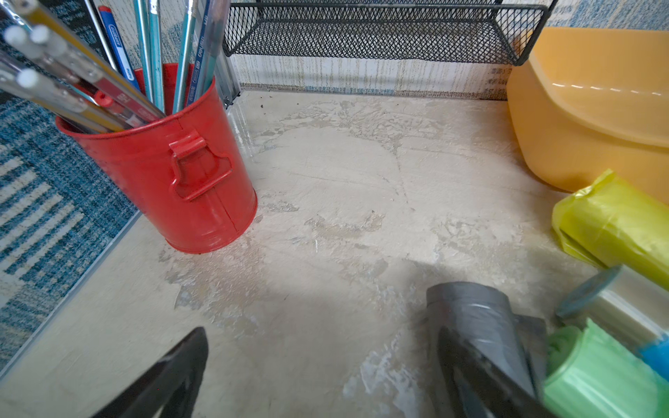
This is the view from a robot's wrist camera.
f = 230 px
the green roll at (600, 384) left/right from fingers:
119 millimetres to the right
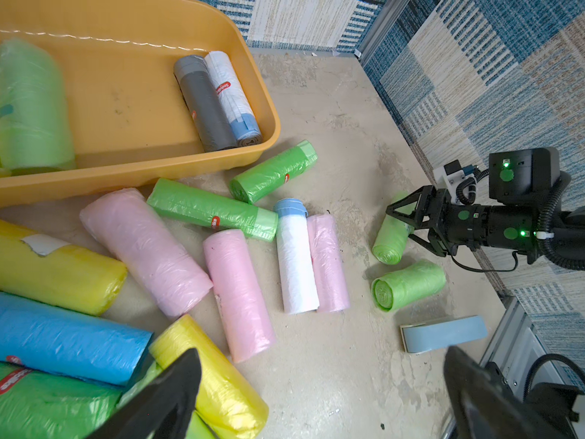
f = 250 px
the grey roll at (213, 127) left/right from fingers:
149 millimetres to the left
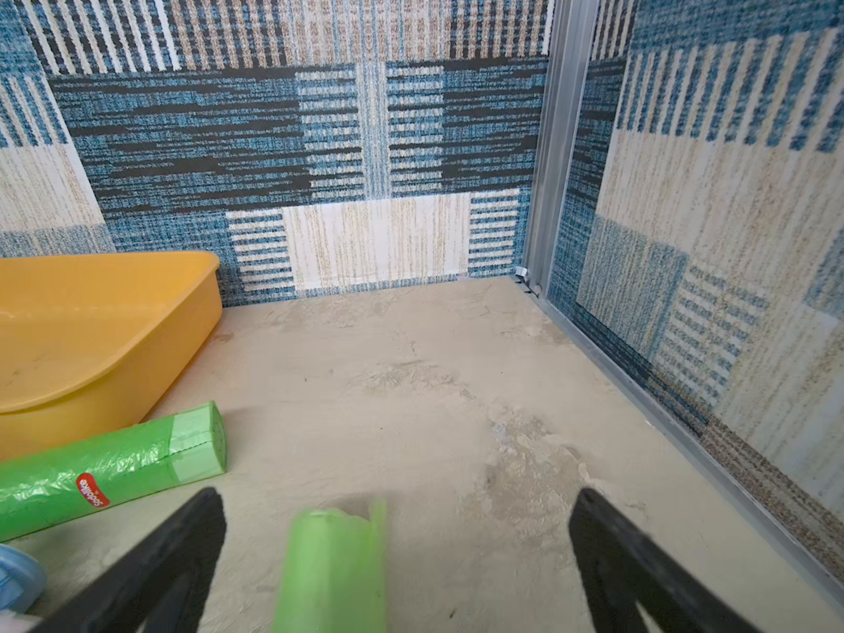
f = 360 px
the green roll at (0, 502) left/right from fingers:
237 millimetres to the left
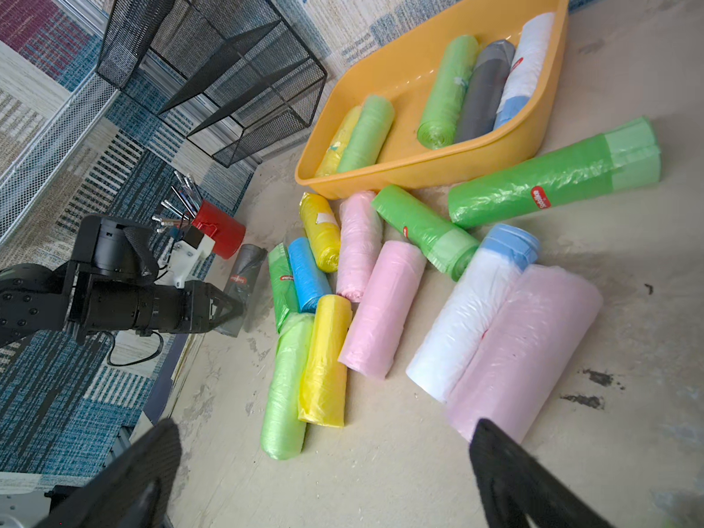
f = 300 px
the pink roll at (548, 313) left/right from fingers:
151 millimetres to the right
